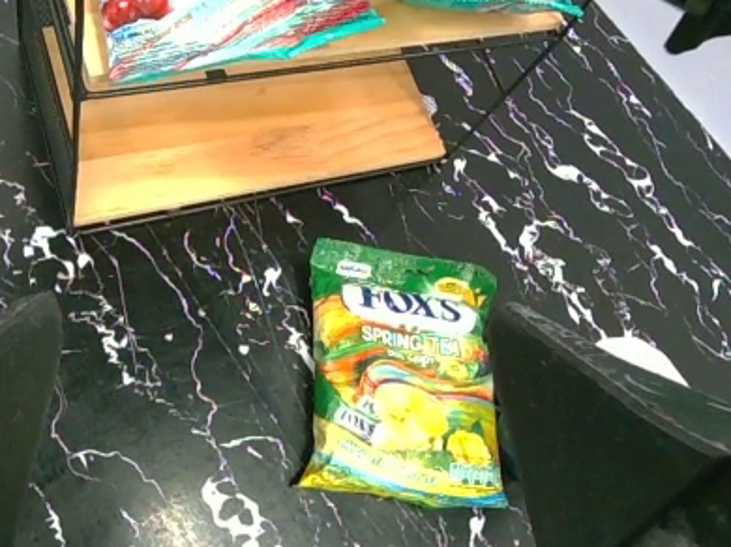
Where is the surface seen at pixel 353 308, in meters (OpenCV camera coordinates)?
(-0.009, 0.022, 0.485)

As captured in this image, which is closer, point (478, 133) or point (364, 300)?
point (364, 300)

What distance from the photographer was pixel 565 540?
11.7 cm

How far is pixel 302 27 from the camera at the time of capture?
0.330 metres

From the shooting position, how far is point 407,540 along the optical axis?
0.473m

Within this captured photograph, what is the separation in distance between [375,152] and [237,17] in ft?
0.790

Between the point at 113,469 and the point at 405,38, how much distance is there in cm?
29.5

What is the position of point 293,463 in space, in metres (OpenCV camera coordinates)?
(-0.046, 0.118, 0.461)

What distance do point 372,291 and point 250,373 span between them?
3.86 inches

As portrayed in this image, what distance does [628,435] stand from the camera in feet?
0.317

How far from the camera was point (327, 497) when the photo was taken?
46.3 cm

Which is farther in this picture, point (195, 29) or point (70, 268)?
point (70, 268)

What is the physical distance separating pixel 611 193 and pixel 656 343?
13.1cm

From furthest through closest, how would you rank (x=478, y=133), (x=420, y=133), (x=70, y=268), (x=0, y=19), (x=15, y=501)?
(x=478, y=133) → (x=420, y=133) → (x=0, y=19) → (x=70, y=268) → (x=15, y=501)

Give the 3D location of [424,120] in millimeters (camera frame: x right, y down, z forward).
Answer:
(46, -120, 574)

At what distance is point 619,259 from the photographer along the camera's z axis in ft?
2.038

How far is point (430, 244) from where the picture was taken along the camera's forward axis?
556 millimetres

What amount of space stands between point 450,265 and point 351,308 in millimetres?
84

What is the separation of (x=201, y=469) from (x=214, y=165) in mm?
199

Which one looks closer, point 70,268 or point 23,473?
point 23,473

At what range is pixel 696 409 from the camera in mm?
97

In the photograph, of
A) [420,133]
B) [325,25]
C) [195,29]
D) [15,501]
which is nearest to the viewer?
[15,501]

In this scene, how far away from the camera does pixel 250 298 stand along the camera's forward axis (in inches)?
19.13
